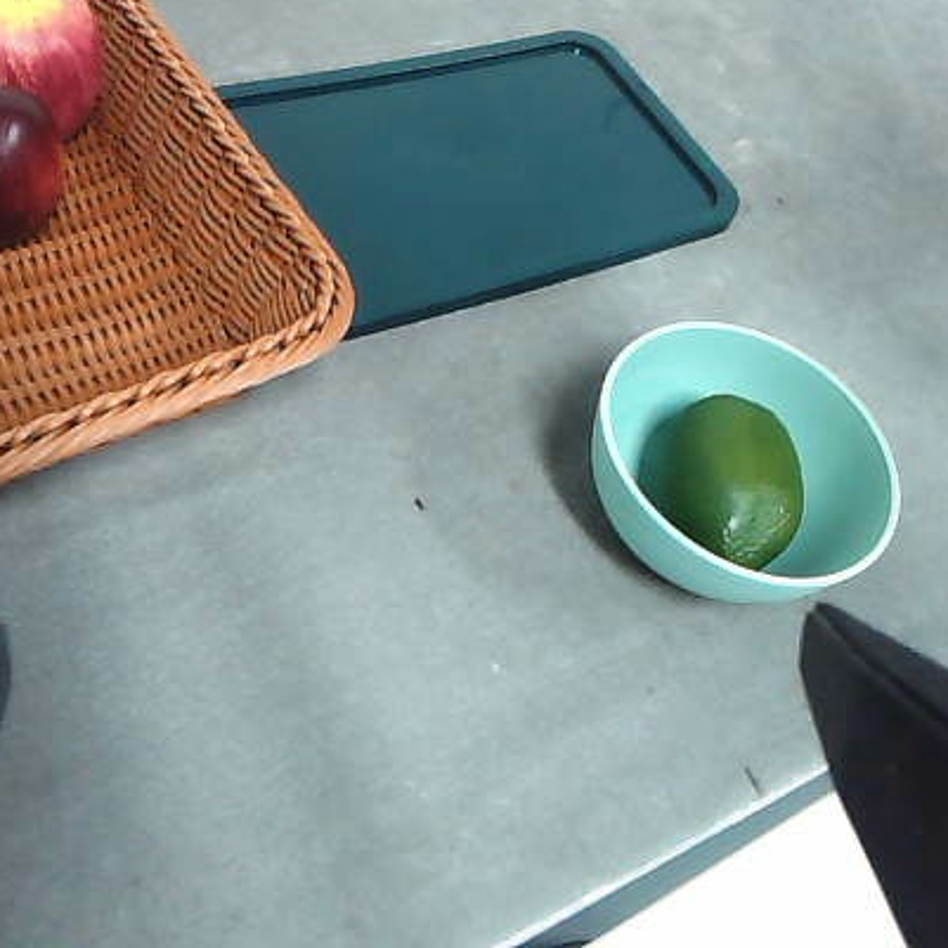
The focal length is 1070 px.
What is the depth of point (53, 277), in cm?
44.2
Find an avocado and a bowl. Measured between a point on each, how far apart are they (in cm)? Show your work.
Avocado: pixel (724, 478), depth ≈ 41.6 cm
Bowl: pixel (847, 535), depth ≈ 41.7 cm
Difference in the image plane ≈ 5.2 cm
Depth difference = 41.7 - 41.6 = 0.1 cm
Straight-line distance = √(difference in the image plane² + depth difference²) = √(5.2² + 0.1²) = 5.2 cm
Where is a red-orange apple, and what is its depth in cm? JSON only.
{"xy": [17, 31], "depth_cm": 43.0}
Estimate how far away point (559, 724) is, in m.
0.39
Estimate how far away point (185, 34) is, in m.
0.57
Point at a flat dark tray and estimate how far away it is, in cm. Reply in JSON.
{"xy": [476, 169], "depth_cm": 55.1}
